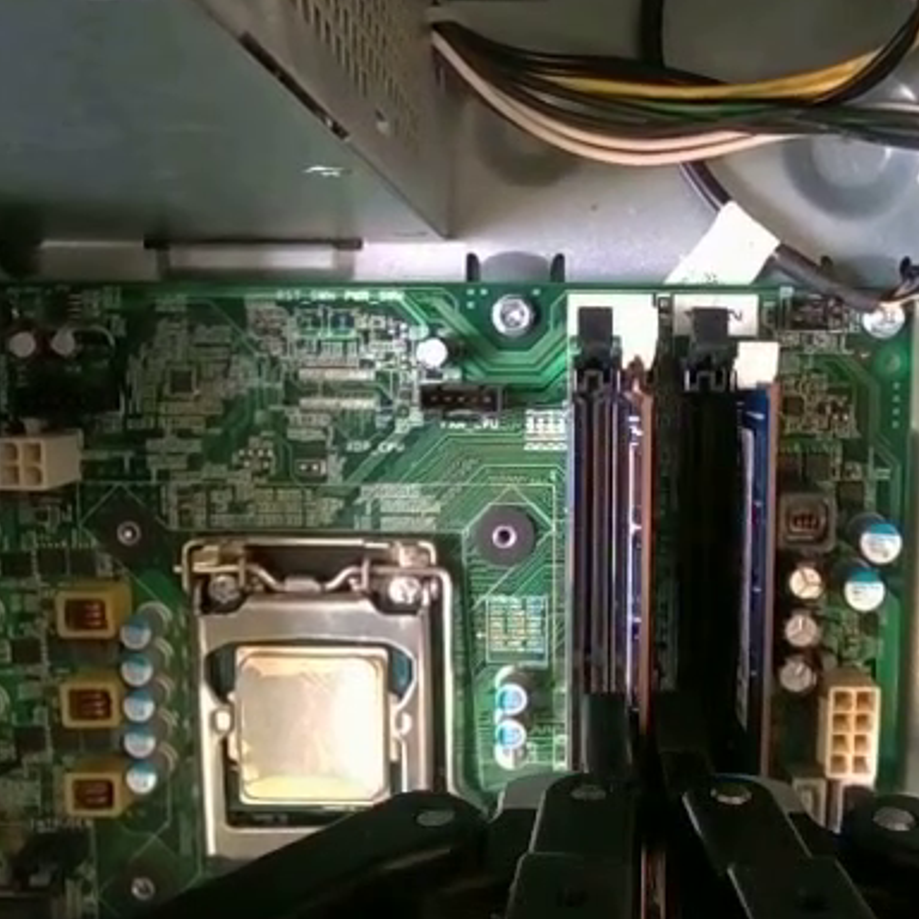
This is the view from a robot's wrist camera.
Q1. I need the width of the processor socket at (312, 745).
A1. Around 3.0 centimeters

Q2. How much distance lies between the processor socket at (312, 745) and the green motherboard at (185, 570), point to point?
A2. Around 4.3 centimeters

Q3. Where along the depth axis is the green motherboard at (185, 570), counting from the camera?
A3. Around 18.3 centimeters

